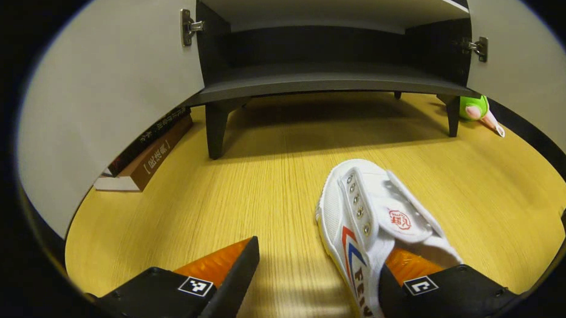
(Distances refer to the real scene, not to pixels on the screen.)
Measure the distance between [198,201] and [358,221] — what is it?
0.196m

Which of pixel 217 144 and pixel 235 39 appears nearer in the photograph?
pixel 217 144

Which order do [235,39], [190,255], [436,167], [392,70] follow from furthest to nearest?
[235,39], [392,70], [436,167], [190,255]

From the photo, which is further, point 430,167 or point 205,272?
point 430,167

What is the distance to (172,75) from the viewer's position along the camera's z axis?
15.5cm

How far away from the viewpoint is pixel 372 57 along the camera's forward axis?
0.390 m

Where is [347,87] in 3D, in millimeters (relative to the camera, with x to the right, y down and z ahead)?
(75, -99, 210)

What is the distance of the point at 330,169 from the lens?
250 millimetres

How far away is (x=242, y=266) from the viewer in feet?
0.358

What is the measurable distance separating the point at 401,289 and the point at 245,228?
0.163 m

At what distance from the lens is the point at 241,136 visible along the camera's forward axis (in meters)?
0.358

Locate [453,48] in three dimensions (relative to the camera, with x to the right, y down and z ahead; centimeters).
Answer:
(30.2, -23.8, 19.3)

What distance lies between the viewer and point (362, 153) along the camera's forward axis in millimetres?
267

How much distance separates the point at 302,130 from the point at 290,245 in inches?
9.35

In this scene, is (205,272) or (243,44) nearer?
(205,272)

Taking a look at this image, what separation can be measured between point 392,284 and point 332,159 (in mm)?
213

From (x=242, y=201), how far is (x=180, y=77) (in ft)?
0.570

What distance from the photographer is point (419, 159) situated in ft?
0.766

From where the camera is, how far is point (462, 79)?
0.656 feet

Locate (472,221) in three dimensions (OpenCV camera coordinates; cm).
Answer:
(21.2, 8.5, 13.0)

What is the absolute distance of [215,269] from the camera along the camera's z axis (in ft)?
0.321

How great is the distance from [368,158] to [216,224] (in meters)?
0.223

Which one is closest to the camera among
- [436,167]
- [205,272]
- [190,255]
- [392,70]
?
[205,272]
